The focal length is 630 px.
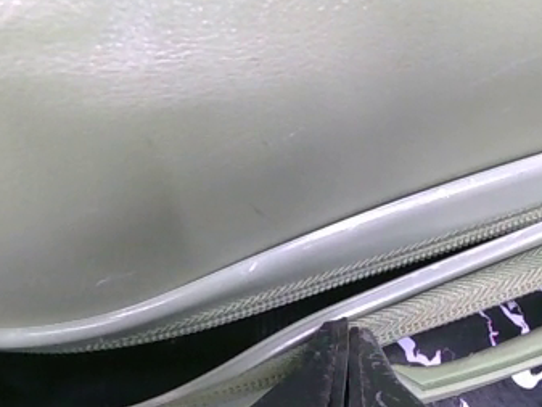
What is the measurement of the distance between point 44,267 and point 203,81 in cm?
4.7

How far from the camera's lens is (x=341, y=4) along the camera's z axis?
10.9 cm

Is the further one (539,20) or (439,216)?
(439,216)

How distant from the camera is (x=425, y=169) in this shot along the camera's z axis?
0.13 m

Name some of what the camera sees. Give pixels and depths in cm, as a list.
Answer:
- luggage (324, 65): 11.3 cm

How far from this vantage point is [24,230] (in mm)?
118

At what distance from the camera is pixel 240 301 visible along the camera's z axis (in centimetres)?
13.2

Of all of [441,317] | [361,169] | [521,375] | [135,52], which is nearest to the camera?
[135,52]

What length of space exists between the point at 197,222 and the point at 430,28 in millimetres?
57

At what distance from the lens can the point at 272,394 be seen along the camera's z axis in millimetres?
97

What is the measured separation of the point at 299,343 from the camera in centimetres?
13.0

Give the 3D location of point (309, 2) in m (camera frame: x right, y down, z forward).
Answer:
(0.007, -0.033, 0.108)

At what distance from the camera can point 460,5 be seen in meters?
0.11

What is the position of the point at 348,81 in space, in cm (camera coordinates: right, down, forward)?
(1.4, -2.2, 11.6)

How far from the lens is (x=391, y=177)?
133 millimetres

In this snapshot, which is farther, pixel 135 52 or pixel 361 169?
pixel 361 169

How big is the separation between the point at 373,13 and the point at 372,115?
0.062 ft

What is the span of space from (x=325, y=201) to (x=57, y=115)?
53mm
